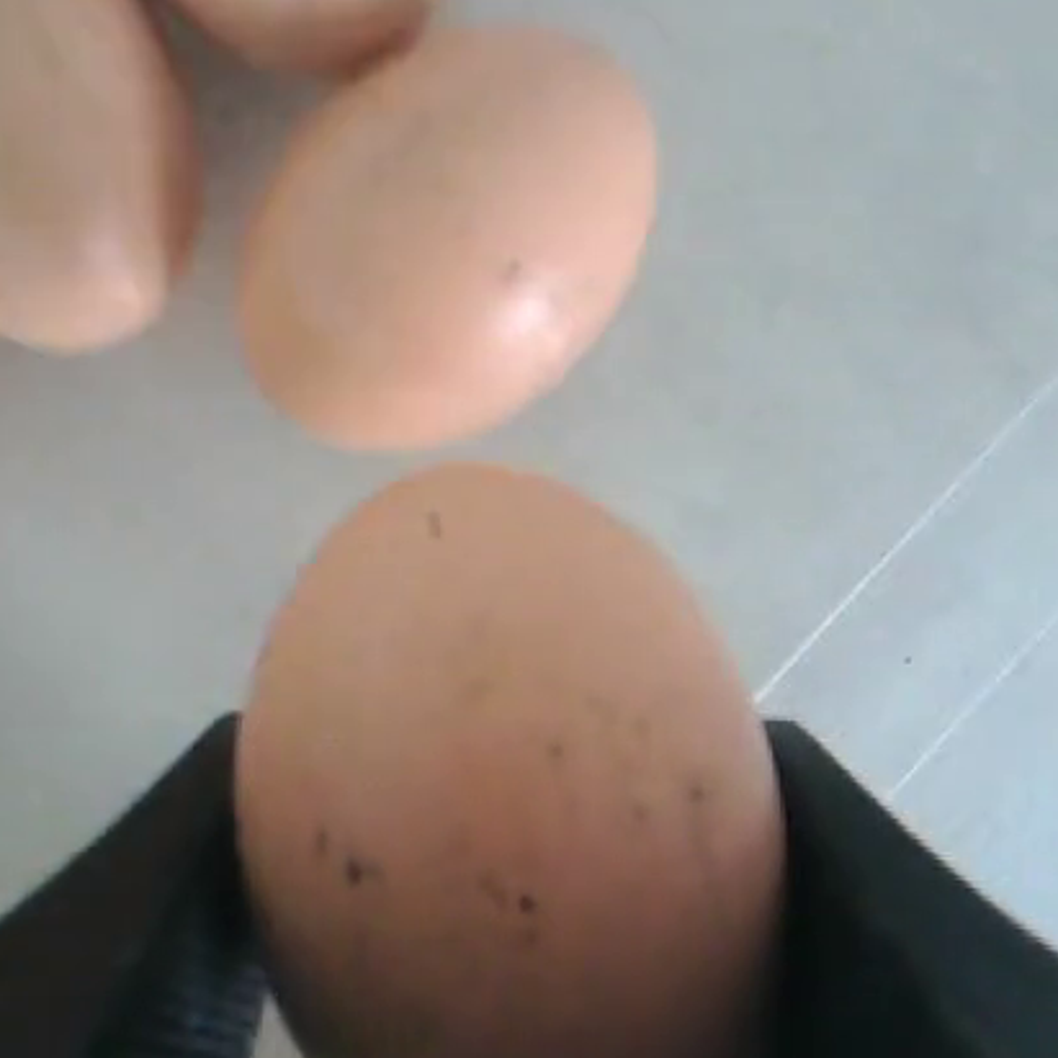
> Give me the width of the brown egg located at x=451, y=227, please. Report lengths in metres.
0.039 m wide.
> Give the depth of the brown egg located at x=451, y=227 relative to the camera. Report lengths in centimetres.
Approximately 13.1 cm.
